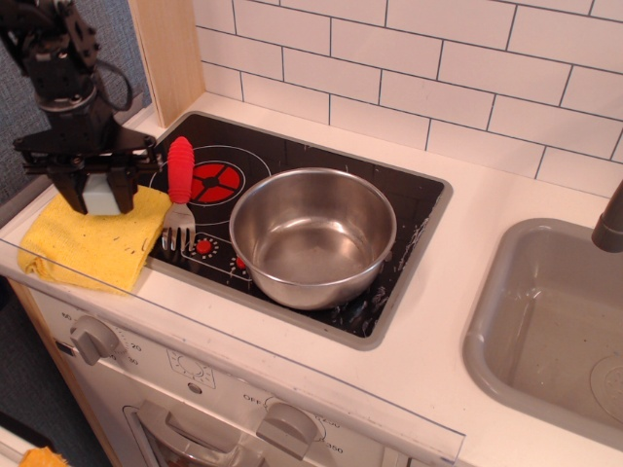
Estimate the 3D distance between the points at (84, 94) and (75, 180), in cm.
9.1
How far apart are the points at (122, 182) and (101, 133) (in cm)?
3.9
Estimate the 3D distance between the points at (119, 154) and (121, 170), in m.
0.01
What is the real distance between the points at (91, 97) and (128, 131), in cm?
4.8
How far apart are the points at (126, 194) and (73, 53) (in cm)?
11.5
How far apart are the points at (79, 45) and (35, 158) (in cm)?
12.0
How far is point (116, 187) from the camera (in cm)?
44.9
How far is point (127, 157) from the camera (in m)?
0.44
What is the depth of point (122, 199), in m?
0.46
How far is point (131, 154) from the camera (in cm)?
44.8
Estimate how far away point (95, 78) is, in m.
0.42
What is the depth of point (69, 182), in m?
0.45
